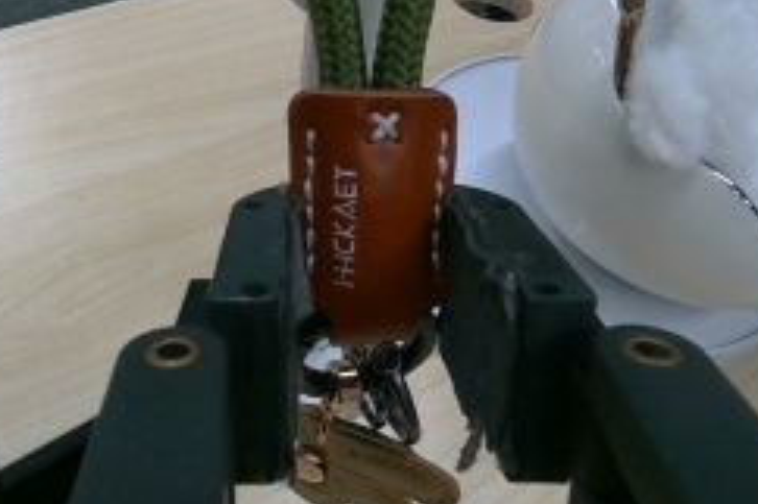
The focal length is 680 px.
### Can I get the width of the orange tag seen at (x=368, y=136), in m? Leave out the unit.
0.019

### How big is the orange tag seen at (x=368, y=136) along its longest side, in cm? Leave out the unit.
3.4

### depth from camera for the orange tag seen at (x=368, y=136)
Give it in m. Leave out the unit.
0.090

